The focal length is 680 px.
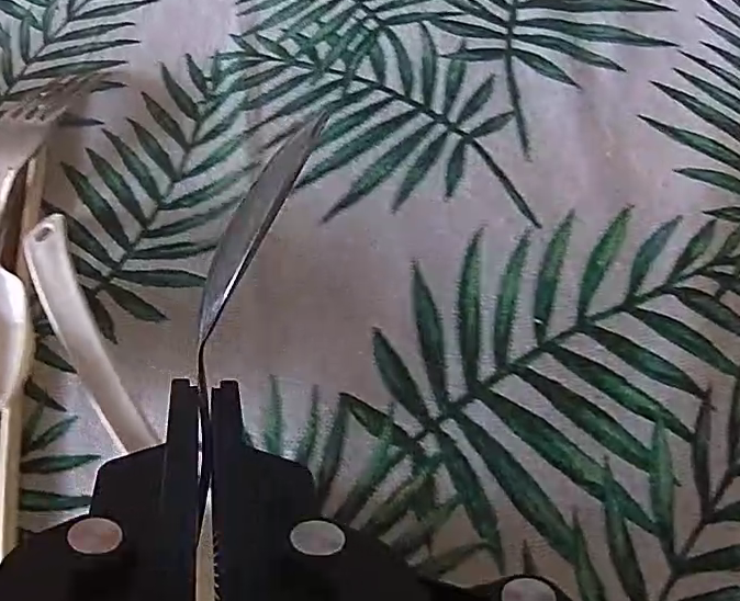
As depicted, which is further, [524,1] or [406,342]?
[524,1]

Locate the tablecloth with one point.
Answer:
(590, 154)

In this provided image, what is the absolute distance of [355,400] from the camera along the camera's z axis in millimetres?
172

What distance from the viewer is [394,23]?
0.731 feet

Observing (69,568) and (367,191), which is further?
(367,191)

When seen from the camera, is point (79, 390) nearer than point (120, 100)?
Yes

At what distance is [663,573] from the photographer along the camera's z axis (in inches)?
5.63

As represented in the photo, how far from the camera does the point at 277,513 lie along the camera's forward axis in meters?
0.091

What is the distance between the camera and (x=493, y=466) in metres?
0.160

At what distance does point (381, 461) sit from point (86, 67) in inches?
7.44

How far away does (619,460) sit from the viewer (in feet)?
0.513

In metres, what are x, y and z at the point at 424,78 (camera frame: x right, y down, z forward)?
(0.020, -0.070, 0.211)

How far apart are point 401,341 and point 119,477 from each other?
0.096 metres

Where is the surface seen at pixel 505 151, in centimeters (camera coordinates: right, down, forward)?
(4.1, -4.3, 19.5)

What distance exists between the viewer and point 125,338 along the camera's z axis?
0.612 ft

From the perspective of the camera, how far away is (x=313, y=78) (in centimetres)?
21.7

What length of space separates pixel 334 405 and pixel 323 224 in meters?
0.053

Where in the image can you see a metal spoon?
(257, 211)

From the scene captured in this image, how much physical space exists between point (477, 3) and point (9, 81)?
0.192 m
